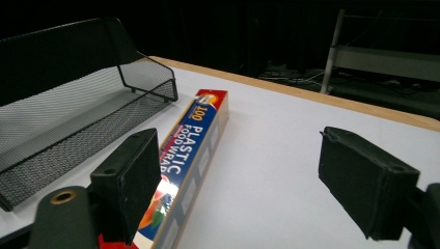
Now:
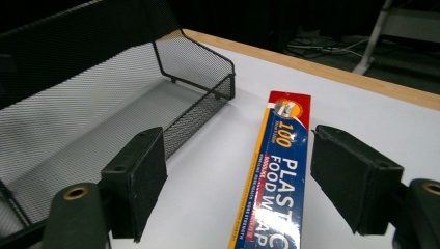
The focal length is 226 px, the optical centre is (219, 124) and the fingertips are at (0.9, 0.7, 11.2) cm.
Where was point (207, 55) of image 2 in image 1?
[154, 66]
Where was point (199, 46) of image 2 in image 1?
[152, 61]
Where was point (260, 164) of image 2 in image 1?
[176, 130]
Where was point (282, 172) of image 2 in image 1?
[190, 134]
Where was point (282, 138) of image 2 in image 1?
[197, 115]
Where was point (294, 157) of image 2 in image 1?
[201, 125]
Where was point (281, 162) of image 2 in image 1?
[191, 128]
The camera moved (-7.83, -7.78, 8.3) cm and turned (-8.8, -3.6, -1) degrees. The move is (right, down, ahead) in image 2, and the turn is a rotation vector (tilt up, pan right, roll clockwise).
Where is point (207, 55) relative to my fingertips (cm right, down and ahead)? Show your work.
Same point in image 1: (154, 66)
Lens distortion: small
Corrected for the turn = (154, 66) rotated by (8.8, 3.6, 1) degrees = (167, 27)
Shift in x = 167 - 207 = -40 px
Pixels from centre = 167 - 219 = -52 px
Depth = (focal length * move right - pixels from centre * move ahead) / shift = (226 * (-7.83) - (-52) * 8.3) / (-40) = (-1769.58 - (-431.6)) / (-40) = -1337.98 / (-40) = 33.4 cm
Right of the camera = (x - centre x) * depth / focal length = (207 - 219) * 33.4 / 226 = -1.8 cm
Down from the camera = (y - centre y) * depth / focal length = (55 - 124) * 33.4 / 226 = -10.2 cm
Offset = (right, down, depth) - fingertips = (-1.8, -10.2, 33.4) - (0.9, 0.7, 11.2) = (-2.7, -10.9, 22.2) cm
Is that point where the fingertips would close? no
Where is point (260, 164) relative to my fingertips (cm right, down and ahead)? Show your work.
Same point in image 1: (176, 130)
Lens distortion: small
Corrected for the turn = (176, 130) rotated by (8.8, 3.6, 1) degrees = (191, 95)
Shift in x = 191 - 260 = -69 px
Pixels from centre = 191 - 219 = -28 px
Depth = (focal length * move right - pixels from centre * move ahead) / shift = (226 * (-7.83) - (-28) * 8.3) / (-69) = (-1769.58 - (-232.4)) / (-69) = -1537.18 / (-69) = 22.3 cm
Right of the camera = (x - centre x) * depth / focal length = (260 - 219) * 22.3 / 226 = 4.0 cm
Down from the camera = (y - centre y) * depth / focal length = (164 - 124) * 22.3 / 226 = 3.9 cm
Offset = (right, down, depth) - fingertips = (4.0, 3.9, 22.3) - (0.9, 0.7, 11.2) = (3.1, 3.2, 11.1) cm
Is that point where the fingertips would close? no
